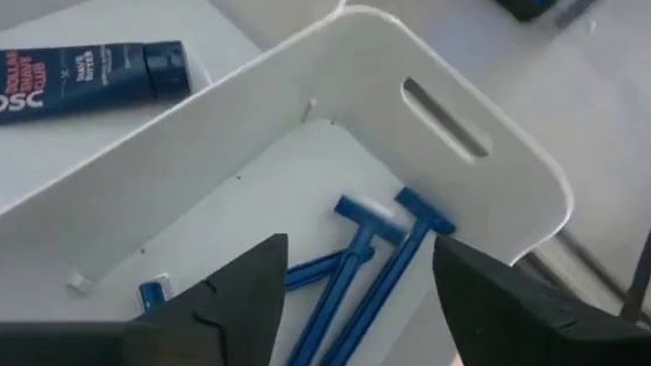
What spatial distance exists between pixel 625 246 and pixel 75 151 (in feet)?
6.117

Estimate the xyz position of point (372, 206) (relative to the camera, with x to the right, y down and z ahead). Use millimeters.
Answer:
(27, 13, 218)

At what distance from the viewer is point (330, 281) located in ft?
0.596

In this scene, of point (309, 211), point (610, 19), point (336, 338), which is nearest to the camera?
point (336, 338)

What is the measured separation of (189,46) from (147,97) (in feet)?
0.171

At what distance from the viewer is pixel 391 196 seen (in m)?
0.226

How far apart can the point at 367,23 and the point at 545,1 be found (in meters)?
2.123

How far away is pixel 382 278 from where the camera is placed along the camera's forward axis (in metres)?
0.191

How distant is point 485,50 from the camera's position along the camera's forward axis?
1719mm

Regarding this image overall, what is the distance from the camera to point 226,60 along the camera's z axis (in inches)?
9.15

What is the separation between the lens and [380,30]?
0.594 feet

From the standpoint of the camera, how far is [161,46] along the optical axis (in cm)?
19.4

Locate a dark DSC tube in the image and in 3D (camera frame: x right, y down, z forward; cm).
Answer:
(76, 79), at (-12.2, -5.1, 18.4)

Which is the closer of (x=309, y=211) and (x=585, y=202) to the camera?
(x=309, y=211)

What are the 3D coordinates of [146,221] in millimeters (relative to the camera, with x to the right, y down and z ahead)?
(-77, 16, 162)

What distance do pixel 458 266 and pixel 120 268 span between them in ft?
0.490

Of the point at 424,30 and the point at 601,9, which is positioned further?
the point at 601,9

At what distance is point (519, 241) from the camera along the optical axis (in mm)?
170
